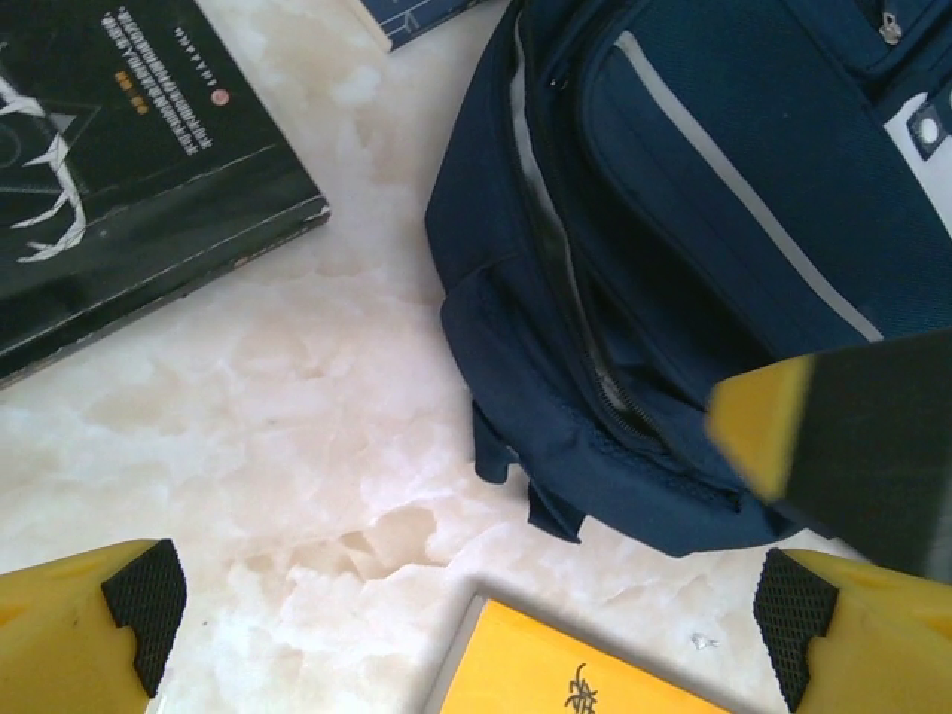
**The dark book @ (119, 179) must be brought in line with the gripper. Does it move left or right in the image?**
Right

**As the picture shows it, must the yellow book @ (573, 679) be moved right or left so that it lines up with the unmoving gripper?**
Left

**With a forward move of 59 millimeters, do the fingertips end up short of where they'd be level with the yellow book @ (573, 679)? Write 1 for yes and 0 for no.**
1

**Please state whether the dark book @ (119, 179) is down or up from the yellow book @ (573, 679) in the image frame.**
Up

